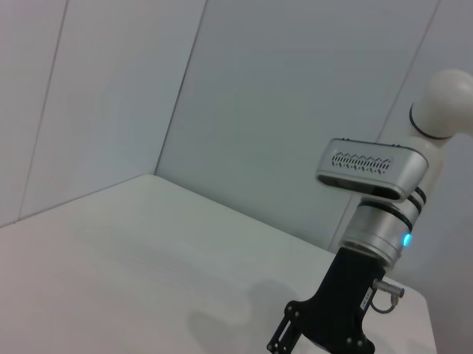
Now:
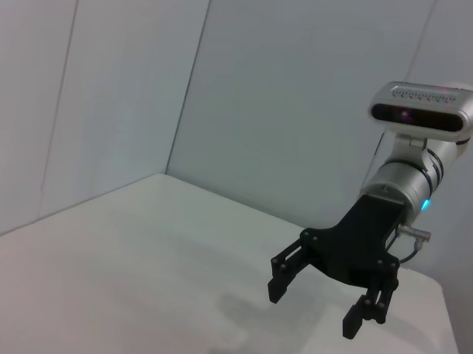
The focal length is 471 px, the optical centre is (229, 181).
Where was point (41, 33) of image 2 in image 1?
[28, 30]
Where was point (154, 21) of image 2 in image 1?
[148, 20]
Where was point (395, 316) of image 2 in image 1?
[379, 331]
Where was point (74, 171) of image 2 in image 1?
[58, 170]
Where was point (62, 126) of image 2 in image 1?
[47, 125]
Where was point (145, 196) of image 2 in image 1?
[132, 197]
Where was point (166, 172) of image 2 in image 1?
[155, 172]
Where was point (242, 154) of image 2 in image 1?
[233, 158]
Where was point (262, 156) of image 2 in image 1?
[253, 161]
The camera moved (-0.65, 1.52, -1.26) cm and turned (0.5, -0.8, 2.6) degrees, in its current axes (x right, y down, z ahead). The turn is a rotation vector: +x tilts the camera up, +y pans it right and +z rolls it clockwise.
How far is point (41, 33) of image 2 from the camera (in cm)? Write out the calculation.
Match in image 1: (28, 30)
Lens distortion: small
With the camera's turn undone = (28, 30) rotated by (-0.5, 0.8, -2.6) degrees = (30, 44)
Shift in x = 30 - 41 = -11 px
Pixels from centre = 30 - 229 = -199 px
Depth = (focal length * move right - pixels from centre * move ahead) / shift = (471 * (-0.65) - (-199) * (-1.26)) / (-11) = (-306.15 - 250.74) / (-11) = -556.89 / (-11) = 50.6 cm
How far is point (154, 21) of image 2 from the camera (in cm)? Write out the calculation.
Match in image 1: (148, 20)
Lens distortion: small
With the camera's turn undone = (148, 20) rotated by (-0.5, 0.8, -2.6) degrees = (148, 29)
Shift in y = 29 - 21 = 8 px, too small to triangulate
Depth by eye ~ 72.3 cm
